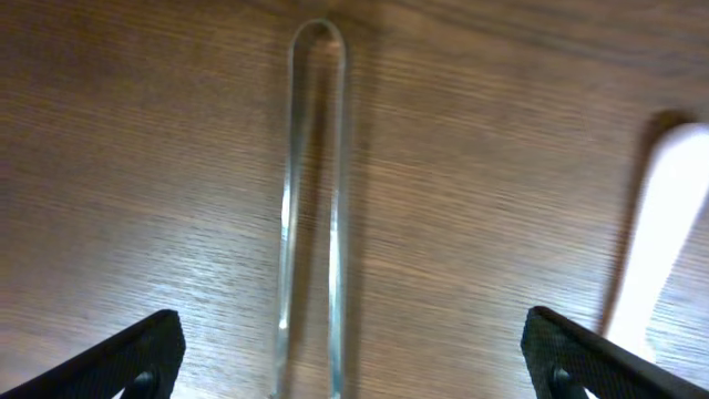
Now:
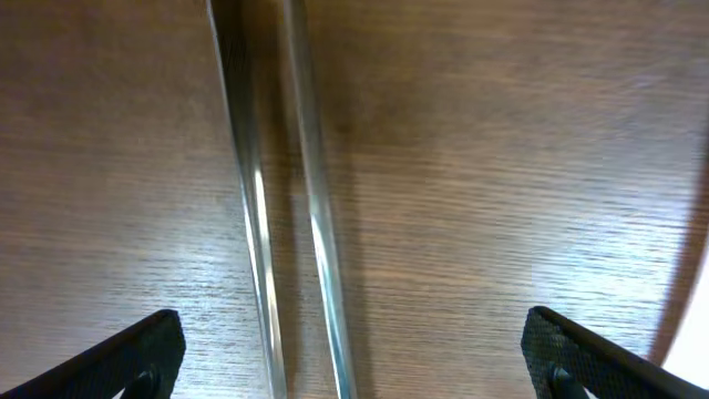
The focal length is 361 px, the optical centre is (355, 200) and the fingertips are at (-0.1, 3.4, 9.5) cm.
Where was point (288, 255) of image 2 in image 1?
[308, 238]
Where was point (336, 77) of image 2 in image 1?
[365, 109]
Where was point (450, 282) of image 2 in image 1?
[431, 277]
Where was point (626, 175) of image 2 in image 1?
[567, 208]
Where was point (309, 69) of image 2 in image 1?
[347, 103]
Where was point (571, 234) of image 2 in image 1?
[525, 249]
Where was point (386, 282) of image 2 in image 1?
[380, 270]
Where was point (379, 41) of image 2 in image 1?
[398, 88]
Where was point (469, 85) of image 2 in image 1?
[459, 127]
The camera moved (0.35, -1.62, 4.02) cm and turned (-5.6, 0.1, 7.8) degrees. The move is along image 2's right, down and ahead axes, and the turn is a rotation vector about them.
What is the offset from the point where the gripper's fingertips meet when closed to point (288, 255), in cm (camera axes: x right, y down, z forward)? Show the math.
In image 1: (308, 238)
Lens distortion: small
Corrected for the turn = (308, 238) rotated by (5.6, -0.1, -7.8) degrees = (311, 209)
Shift in y = 209 - 255 = -46 px
Pixels from centre = 209 - 200 = 9 px
Depth = (focal length × move down - pixels from centre × move ahead) / shift = (361 × (-1.62) - 9 × 4.02) / (-46) = (-584.82 - 36.18) / (-46) = -621 / (-46) = 13.5 cm
Right of the camera = (x - centre x) × depth / focal length = (288 - 355) × 13.5 / 361 = -2.5 cm
Down from the camera = (y - centre y) × depth / focal length = (255 - 200) × 13.5 / 361 = 2.1 cm
Offset = (right, down, depth) - fingertips = (-2.5, 2.1, 13.5) - (-0.1, 3.4, 9.5) = (-2.4, -1.3, 4.0) cm
If I closed now, would that point be between the fingertips? no
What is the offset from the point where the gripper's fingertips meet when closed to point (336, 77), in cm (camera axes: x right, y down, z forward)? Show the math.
In image 1: (365, 109)
Lens distortion: small
Corrected for the turn = (365, 109) rotated by (5.6, -0.1, -7.8) degrees = (349, 70)
Shift in x = 349 - 336 = 13 px
Pixels from centre = 349 - 355 = -6 px
Depth = (focal length × move right - pixels from centre × move ahead) / shift = (361 × 0.35 - (-6) × 4.02) / 13 = (126.35 - (-24.12)) / 13 = 150.47 / 13 = 11.6 cm
Right of the camera = (x - centre x) × depth / focal length = (336 - 355) × 11.6 / 361 = -0.6 cm
Down from the camera = (y - centre y) × depth / focal length = (77 - 200) × 11.6 / 361 = -4.0 cm
Offset = (right, down, depth) - fingertips = (-0.6, -4.0, 11.6) - (-0.1, 3.4, 9.5) = (-0.5, -7.4, 2.1) cm
If I closed now, would that point be between the fingertips? no
